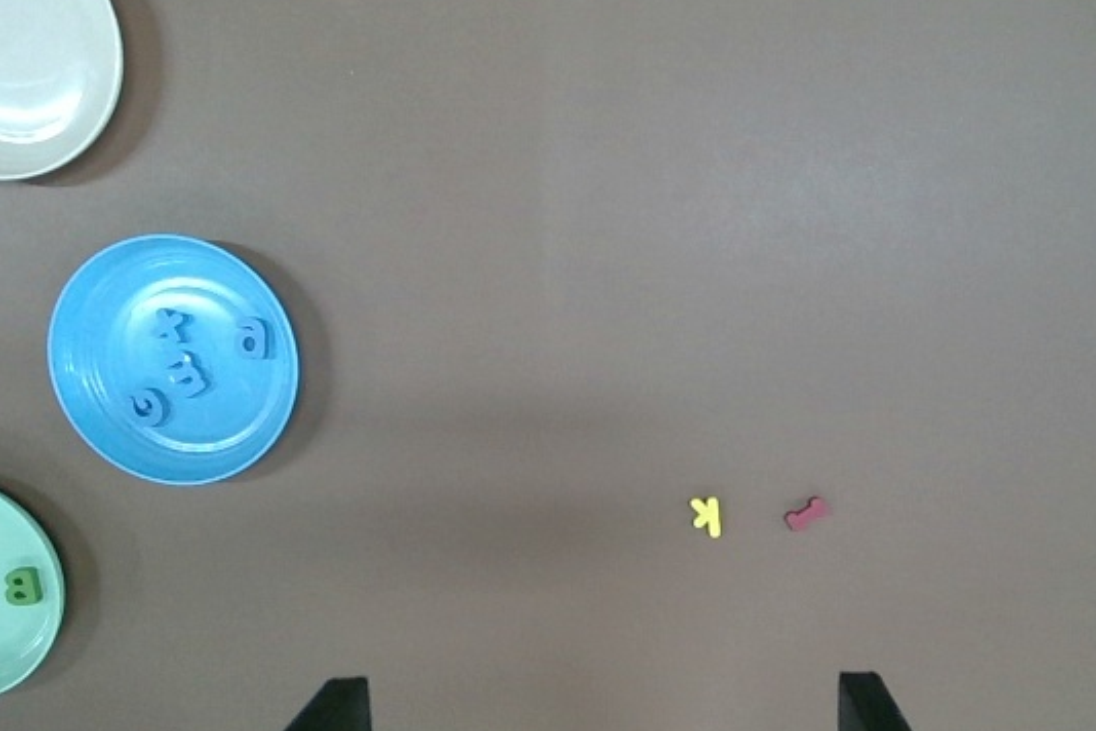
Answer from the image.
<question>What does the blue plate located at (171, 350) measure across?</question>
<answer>About 7.8 inches.</answer>
